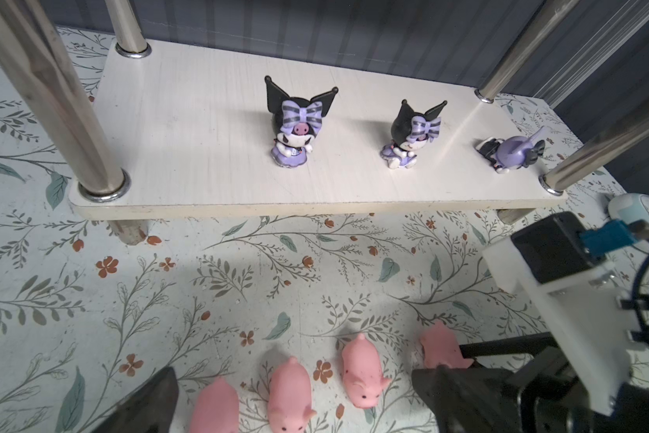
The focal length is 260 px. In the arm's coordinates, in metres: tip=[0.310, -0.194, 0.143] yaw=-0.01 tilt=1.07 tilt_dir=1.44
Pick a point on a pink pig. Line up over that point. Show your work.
Pink pig: at (289, 405)
Spot straight below the gripper: (265, 402)
Error right in the picture ≈ 0.015 m
Error up in the picture ≈ -0.003 m
Picture right, in the arm's axes = (cos(yaw), sin(yaw)) = (cos(-0.01), sin(-0.01)) = (1.000, -0.010)
Picture up, in the arm's axes = (-sin(yaw), cos(yaw)) = (0.010, 1.000)
Move = error right × picture right + error up × picture up = 0.015 × (1.000, -0.010) + (-0.003) × (0.010, 1.000) = (0.015, -0.003) m
New position = tip + move = (0.310, -0.194) + (0.015, -0.003) = (0.325, -0.197) m
Length of the move = √(0.015² + (-0.003)²) = 0.015 m
Lined up before the move (within 0.02 m)? 0.015 < 0.02, so yes
